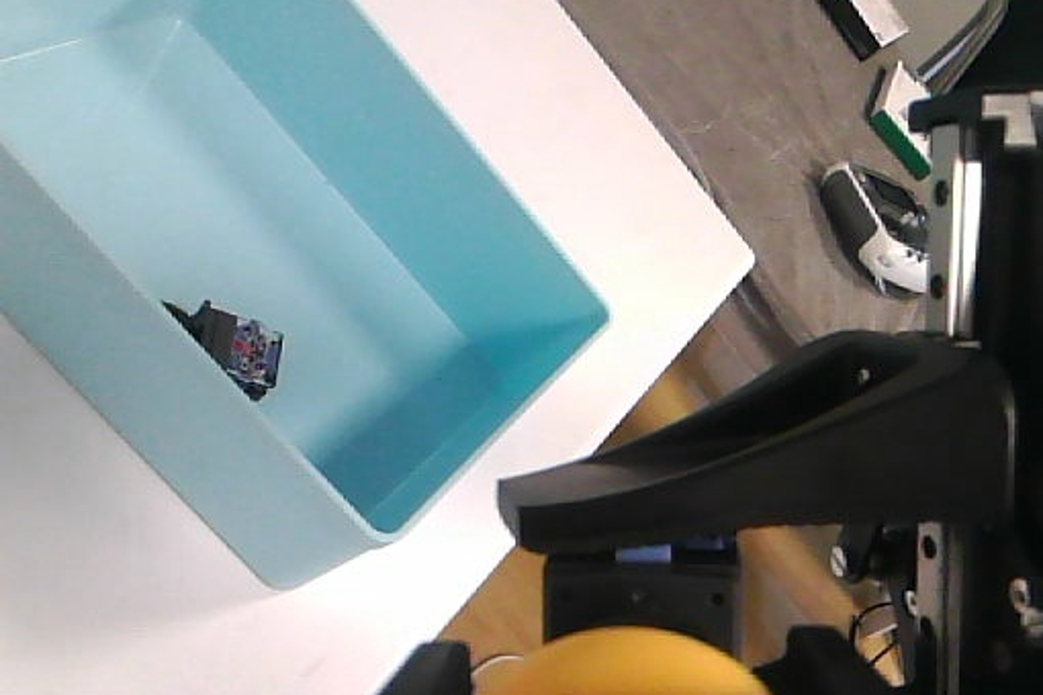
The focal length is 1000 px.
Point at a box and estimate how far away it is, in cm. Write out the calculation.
Pixel: (230, 146)
Edges: (73, 386), (401, 66)
Apparent size = √((401 − 73)² + (386 − 66)²) = 458 px
Physical size ≈ 25.3 cm
Distance from the camera = focal length × physical size / apparent size = 1000 × 25.3 / 458 = 55.2 cm
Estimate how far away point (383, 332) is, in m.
0.614
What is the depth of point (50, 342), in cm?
46.2
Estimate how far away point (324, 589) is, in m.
0.518
